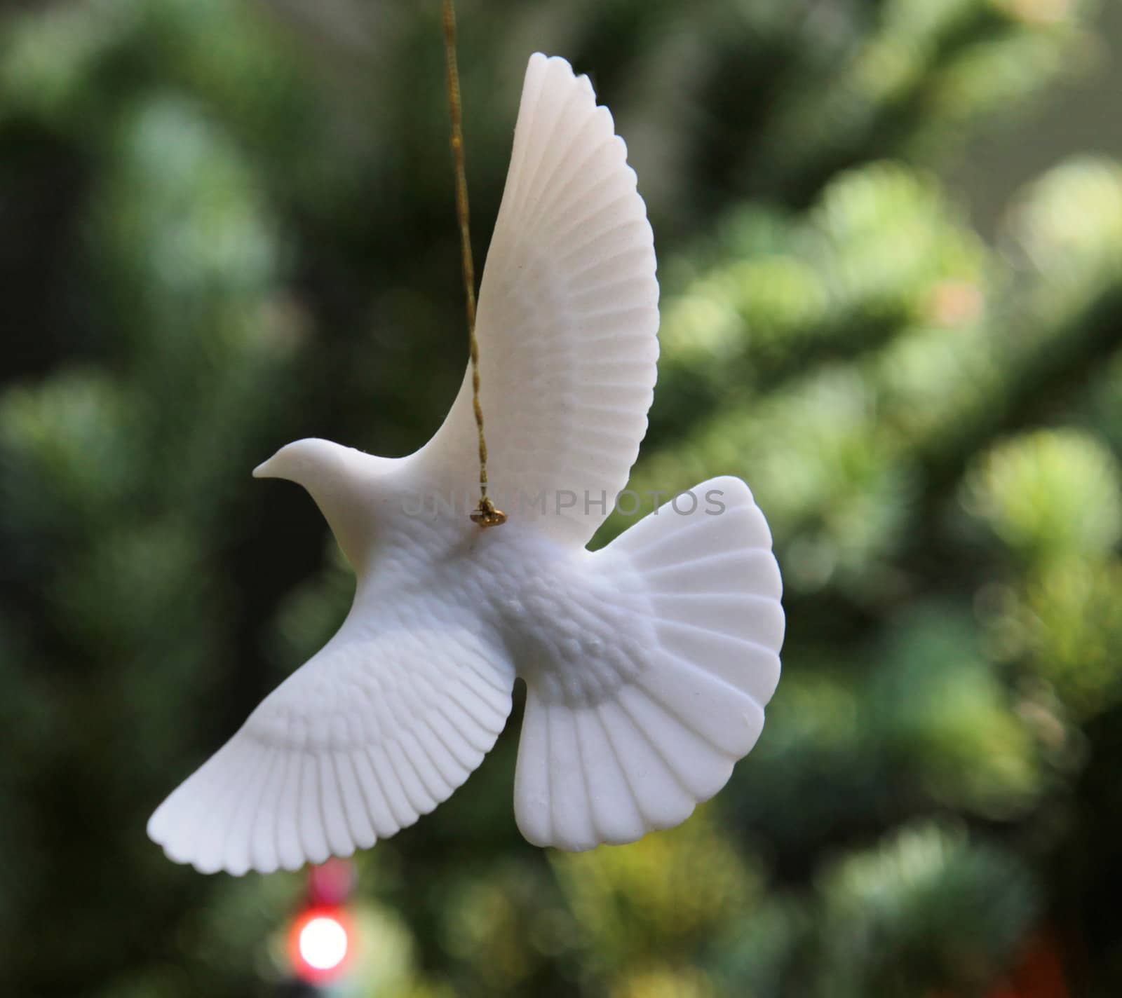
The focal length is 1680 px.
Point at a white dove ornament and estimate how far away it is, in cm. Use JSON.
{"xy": [513, 586], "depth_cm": 19.4}
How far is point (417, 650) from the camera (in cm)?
19.1
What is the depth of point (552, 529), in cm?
19.7
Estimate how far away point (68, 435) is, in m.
0.29
